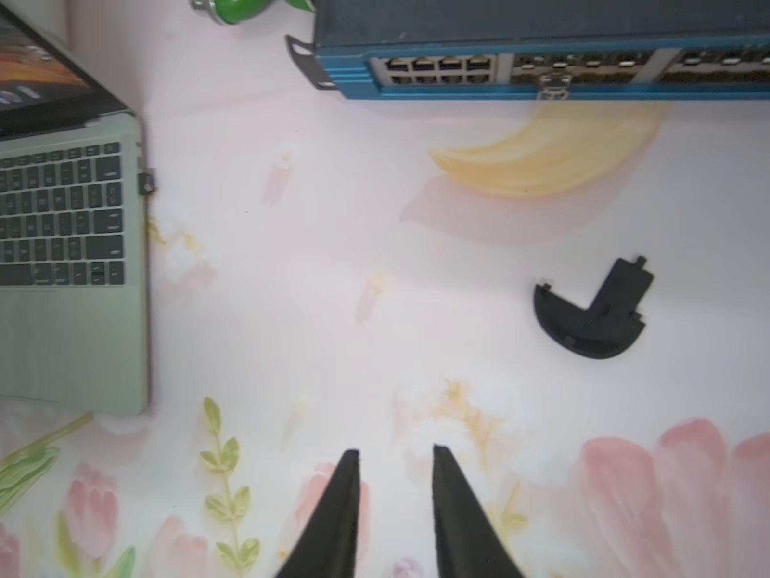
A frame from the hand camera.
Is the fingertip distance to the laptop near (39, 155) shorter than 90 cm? yes
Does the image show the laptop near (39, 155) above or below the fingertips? above
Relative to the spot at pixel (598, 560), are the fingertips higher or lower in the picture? higher
